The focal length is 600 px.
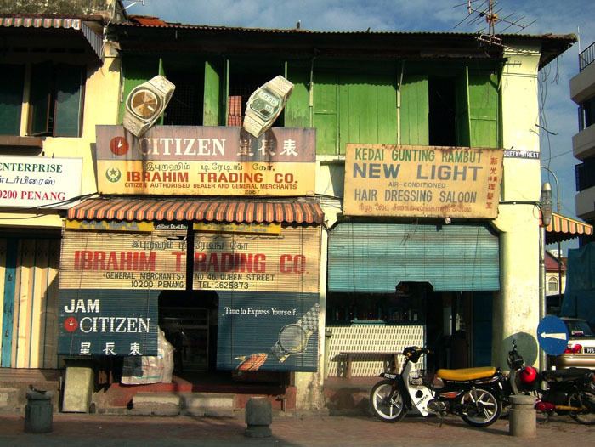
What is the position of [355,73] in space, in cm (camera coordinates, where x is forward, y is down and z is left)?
(1145, -288, -112)

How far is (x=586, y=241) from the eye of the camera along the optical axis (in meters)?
26.8

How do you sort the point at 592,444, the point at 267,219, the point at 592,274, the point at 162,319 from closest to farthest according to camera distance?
the point at 592,444
the point at 267,219
the point at 162,319
the point at 592,274

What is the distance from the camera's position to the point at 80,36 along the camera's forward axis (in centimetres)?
1063

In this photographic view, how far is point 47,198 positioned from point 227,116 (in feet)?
11.8

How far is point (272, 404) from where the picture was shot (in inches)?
409

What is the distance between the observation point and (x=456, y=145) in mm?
11805

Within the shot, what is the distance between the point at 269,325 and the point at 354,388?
2.08 meters

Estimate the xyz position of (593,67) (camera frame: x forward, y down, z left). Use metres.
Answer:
(28.25, -7.40, -14.05)

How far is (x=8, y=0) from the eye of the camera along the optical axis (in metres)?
11.7

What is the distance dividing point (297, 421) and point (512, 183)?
5829 millimetres

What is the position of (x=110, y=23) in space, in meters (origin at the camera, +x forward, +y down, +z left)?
(10.89, -3.66, 3.41)

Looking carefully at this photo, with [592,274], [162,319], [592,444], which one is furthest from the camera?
[592,274]

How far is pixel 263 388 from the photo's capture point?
1062cm

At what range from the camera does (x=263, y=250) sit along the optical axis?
10.3 m

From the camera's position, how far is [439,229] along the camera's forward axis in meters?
11.2

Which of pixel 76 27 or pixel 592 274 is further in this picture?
pixel 592 274

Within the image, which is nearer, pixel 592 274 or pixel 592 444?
pixel 592 444

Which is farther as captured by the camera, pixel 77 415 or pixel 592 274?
pixel 592 274

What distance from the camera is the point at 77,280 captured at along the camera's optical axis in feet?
33.4

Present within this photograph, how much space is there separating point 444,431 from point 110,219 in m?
6.43

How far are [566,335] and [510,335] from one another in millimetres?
1518

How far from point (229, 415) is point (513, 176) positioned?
6713 millimetres
